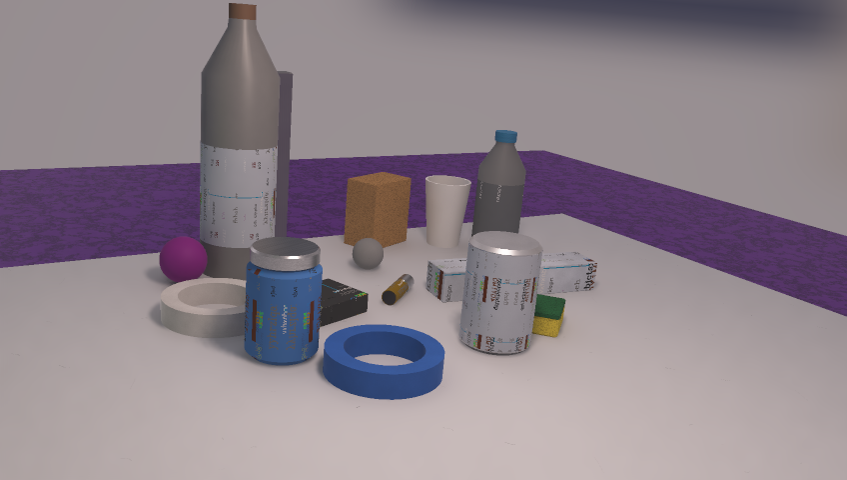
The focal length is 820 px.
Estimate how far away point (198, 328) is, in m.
0.79
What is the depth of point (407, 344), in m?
0.79
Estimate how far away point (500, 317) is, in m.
0.80
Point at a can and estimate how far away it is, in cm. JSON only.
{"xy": [499, 292], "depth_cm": 79.4}
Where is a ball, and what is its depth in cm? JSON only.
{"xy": [368, 253], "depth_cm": 101.6}
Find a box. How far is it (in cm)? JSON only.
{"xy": [377, 208], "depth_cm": 110.0}
